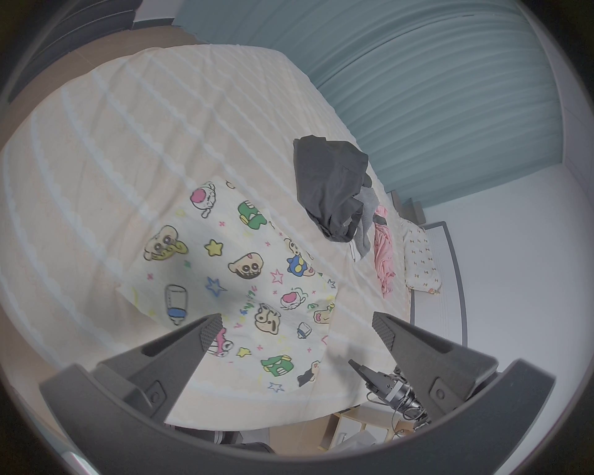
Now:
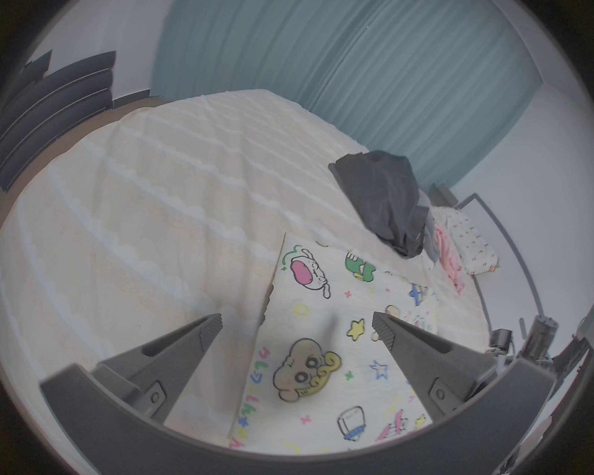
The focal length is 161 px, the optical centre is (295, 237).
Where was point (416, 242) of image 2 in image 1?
[343, 228]
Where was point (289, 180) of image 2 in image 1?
[243, 141]
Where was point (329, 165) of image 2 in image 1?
[295, 140]
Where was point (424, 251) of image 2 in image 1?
[353, 242]
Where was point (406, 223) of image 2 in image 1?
[334, 208]
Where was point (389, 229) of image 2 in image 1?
[318, 208]
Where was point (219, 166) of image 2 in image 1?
[189, 116]
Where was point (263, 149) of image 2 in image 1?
[235, 110]
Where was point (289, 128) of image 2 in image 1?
[276, 97]
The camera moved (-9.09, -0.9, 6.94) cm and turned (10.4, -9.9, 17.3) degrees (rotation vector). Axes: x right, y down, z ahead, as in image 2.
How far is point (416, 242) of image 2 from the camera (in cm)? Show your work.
In image 1: (343, 228)
Lens distortion: too large to triangulate
Depth ~ 31.9 cm
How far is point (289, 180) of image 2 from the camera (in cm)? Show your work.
In image 1: (243, 141)
Lens distortion: too large to triangulate
Depth ~ 28.3 cm
